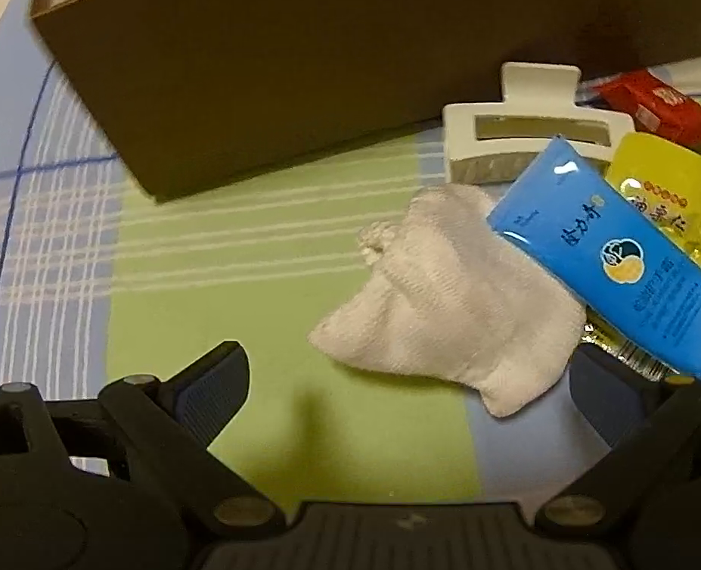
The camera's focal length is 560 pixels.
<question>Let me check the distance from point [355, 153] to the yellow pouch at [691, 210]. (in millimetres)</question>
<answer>The distance is about 156 millimetres.</answer>
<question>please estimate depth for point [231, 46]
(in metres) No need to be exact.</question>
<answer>About 0.19 metres from the camera.</answer>
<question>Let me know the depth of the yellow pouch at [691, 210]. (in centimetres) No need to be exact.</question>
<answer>Around 20 centimetres.</answer>
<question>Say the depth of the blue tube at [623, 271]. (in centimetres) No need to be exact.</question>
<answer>It's 19 centimetres away.</answer>
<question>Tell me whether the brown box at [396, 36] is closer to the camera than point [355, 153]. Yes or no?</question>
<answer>Yes.</answer>
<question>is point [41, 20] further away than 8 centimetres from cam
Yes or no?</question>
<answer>Yes.</answer>
